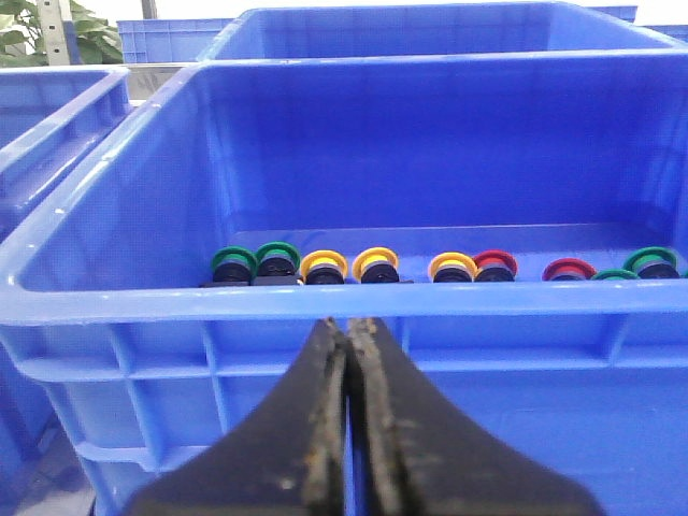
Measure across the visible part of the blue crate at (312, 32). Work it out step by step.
Actual size ≈ 41.6 cm
Opposite edges: (219, 35), (626, 25)
Size in the image = √((626 − 219)² + (35 − 25)²) = 407 px
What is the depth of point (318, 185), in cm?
48.0
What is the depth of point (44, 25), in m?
1.180
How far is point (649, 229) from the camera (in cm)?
49.6
